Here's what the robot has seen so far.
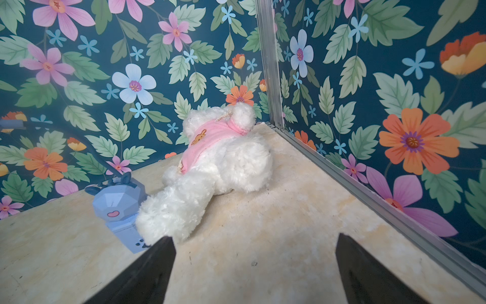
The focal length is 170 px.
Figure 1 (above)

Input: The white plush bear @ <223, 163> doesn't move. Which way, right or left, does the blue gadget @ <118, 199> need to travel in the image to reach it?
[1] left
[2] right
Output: 2
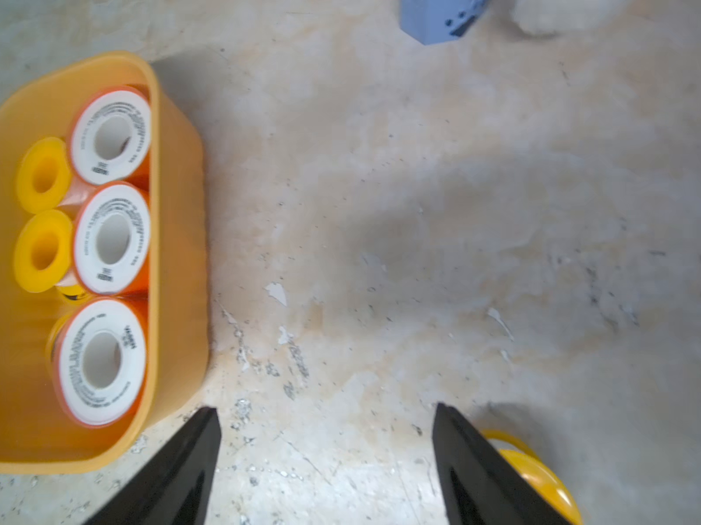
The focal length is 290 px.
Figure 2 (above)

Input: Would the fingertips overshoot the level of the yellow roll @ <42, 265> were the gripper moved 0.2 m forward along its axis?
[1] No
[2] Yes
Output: 2
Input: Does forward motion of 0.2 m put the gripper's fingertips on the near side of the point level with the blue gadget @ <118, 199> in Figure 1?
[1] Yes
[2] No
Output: 2
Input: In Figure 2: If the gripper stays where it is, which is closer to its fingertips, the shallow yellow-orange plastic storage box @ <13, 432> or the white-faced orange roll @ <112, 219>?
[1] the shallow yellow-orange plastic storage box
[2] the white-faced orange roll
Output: 2
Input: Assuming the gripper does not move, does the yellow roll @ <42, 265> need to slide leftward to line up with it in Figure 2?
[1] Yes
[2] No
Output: 2
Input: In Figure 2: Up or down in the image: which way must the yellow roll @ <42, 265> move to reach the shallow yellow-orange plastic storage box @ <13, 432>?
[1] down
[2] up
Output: 1
